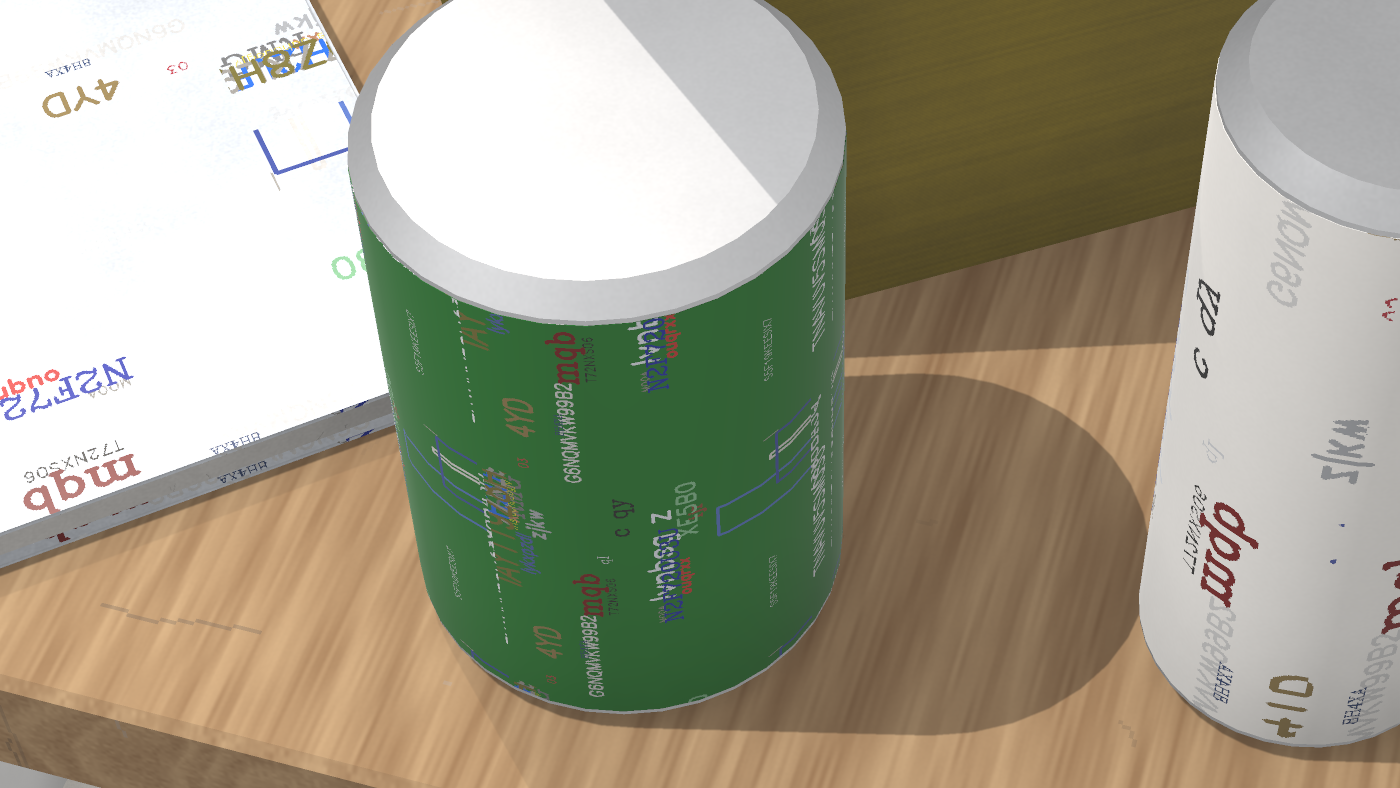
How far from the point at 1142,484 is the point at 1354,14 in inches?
5.37

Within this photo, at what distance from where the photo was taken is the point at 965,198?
1.771 ft

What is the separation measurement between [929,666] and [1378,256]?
13.8 cm

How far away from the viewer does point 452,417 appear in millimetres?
441

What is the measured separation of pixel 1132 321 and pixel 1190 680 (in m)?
0.09

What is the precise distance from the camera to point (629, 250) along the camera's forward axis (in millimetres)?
414

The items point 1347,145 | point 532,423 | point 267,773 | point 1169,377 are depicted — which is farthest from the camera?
point 1169,377

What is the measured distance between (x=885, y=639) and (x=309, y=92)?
16.6cm

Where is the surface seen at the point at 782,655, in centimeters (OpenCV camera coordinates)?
(1.4, 4.4, 49.6)

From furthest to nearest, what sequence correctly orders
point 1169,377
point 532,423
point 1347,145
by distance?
1. point 1169,377
2. point 532,423
3. point 1347,145

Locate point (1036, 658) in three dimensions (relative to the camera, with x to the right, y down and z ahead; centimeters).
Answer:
(5.7, 4.5, 50.0)

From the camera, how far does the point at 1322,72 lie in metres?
0.40

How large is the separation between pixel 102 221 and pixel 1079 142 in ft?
0.61

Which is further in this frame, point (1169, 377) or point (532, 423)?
point (1169, 377)

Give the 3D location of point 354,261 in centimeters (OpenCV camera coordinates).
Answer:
(-6.5, -2.5, 54.9)

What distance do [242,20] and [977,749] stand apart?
0.716 feet

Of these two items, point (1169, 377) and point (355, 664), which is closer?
point (355, 664)

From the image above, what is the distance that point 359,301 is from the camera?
0.54 m

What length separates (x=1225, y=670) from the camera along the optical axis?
0.47 m

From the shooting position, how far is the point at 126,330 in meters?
0.54

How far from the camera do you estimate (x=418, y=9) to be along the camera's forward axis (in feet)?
1.98

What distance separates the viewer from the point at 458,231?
1.368ft
